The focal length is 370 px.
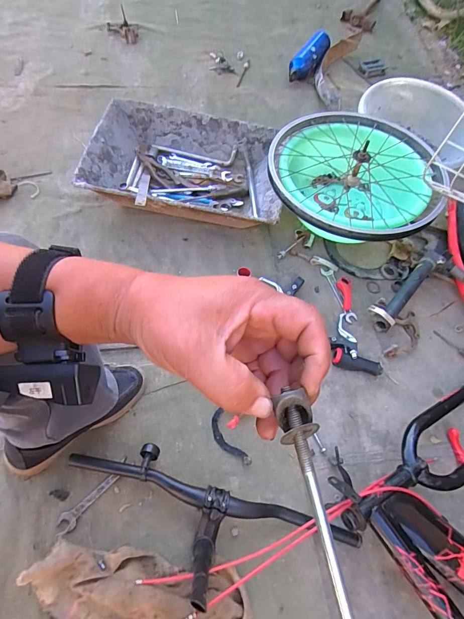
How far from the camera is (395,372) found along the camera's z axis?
2.600 feet

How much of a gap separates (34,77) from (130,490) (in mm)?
1201

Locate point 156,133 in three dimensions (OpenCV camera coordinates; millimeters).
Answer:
(-202, -471, 980)

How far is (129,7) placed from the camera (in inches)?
47.83

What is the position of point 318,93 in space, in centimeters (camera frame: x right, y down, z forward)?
(26.2, -65.7, 111.5)

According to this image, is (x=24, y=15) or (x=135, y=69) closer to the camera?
(x=135, y=69)

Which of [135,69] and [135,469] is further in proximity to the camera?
[135,69]

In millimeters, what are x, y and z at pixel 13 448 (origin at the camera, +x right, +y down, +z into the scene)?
(-363, 232, 610)

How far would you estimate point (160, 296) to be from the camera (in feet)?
0.735

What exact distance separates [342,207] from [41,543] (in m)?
0.948

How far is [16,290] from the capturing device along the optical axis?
23.8 cm

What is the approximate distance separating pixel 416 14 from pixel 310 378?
162.4 centimetres

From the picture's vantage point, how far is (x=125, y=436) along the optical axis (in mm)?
704

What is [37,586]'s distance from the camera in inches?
22.23

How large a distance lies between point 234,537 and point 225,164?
2.845 feet

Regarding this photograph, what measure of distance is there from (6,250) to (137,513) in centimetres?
57.0

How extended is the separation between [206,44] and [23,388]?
131.2 centimetres

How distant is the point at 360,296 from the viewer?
0.864 metres

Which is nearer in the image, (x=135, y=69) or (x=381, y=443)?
(x=381, y=443)

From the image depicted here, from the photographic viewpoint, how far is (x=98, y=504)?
0.647 meters

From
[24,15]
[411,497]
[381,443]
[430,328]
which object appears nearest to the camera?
[411,497]

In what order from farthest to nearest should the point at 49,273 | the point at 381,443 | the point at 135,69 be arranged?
the point at 135,69
the point at 381,443
the point at 49,273

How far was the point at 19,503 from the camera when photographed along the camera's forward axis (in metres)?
0.638
